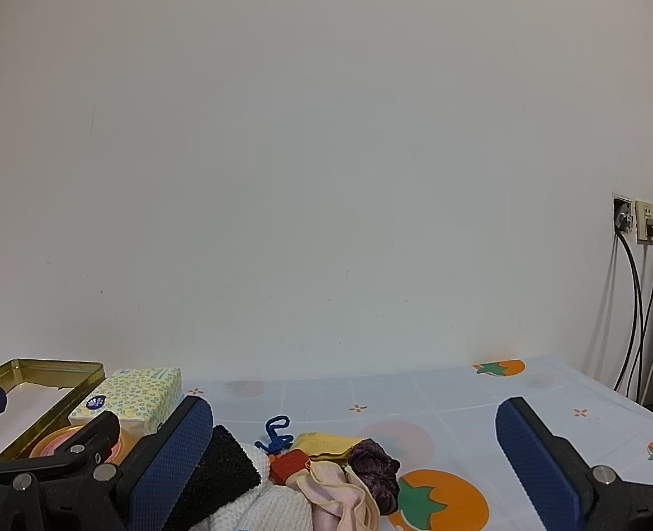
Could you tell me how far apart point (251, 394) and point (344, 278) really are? ~189 mm
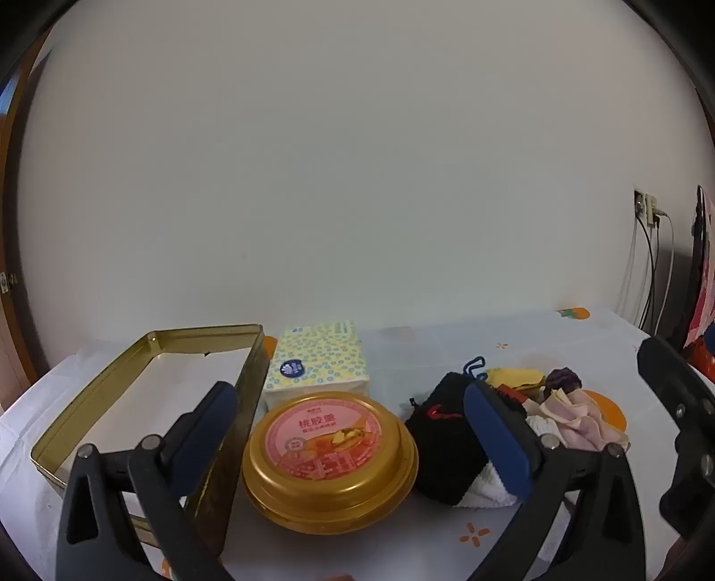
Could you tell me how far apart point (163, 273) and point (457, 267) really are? ~478 mm
